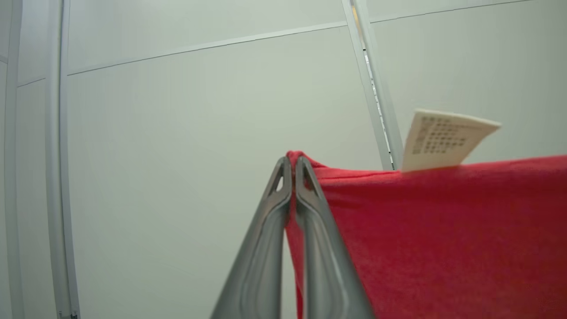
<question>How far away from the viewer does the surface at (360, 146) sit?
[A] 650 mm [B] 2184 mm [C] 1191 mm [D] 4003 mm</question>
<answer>[A]</answer>
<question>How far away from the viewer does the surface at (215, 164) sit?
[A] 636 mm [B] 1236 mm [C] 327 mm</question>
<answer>[A]</answer>
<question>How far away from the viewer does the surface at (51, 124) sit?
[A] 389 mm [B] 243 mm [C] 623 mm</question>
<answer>[C]</answer>
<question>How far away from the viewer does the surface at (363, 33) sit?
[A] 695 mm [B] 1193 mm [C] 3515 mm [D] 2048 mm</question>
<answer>[A]</answer>
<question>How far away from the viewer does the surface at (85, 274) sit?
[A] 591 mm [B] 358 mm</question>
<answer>[A]</answer>
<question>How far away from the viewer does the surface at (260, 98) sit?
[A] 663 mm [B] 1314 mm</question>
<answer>[A]</answer>
